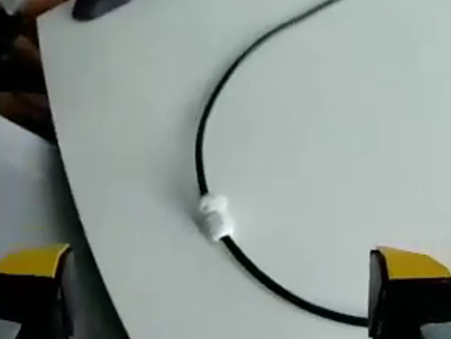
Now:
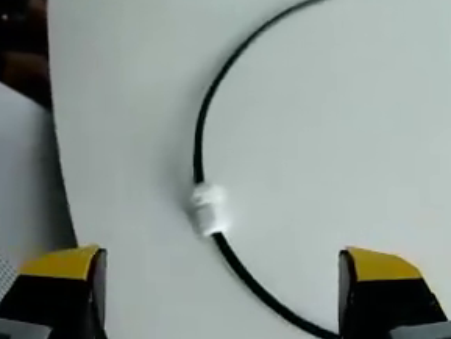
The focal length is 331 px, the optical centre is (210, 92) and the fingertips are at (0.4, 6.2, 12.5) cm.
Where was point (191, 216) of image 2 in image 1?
[200, 224]
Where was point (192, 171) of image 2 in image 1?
[197, 183]
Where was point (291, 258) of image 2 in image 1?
[299, 255]
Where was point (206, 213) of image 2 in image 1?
[214, 219]
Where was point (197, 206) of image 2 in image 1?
[205, 214]
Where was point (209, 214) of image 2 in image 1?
[216, 220]
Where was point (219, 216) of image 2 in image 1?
[225, 221]
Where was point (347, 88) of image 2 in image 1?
[331, 96]
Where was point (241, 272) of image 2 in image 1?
[253, 271]
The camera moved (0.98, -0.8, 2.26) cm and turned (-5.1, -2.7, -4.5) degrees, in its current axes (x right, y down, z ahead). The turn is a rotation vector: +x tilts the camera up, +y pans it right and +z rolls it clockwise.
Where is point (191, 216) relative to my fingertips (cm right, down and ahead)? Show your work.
Same point in image 1: (200, 224)
Lens distortion: too large to triangulate
Estimated depth ≈ 20.7 cm
Right of the camera ≈ -1.3 cm
Down from the camera ≈ 8.1 cm
From the fingertips = (right, down, depth) − fingertips = (-1.3, 8.1, 20.7) − (0.4, 6.2, 12.5) = (-1.7, 1.9, 8.2) cm
Between the fingers? no
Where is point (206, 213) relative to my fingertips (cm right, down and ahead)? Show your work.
Same point in image 1: (214, 219)
Lens distortion: small
With the camera's turn undone = (214, 219) rotated by (5.1, 2.7, 4.5) degrees = (221, 187)
Parallax in y = 187 − 213 = -26 px
Pixels from centre = 187 − 92 = 95 px
Depth = (focal length × move down − pixels from centre × move ahead) / parallax = (331 × (-0.8) − 95 × 2.26) / (-26) = (-264.8 − 214.7) / (-26) = -479.5 / (-26) = 18.4 cm
Right of the camera ≈ -0.2 cm
Down from the camera ≈ 7.0 cm
From the fingertips = (right, down, depth) − fingertips = (-0.2, 7.0, 18.4) − (0.4, 6.2, 12.5) = (-0.6, 0.8, 5.9) cm
Between the fingers? no
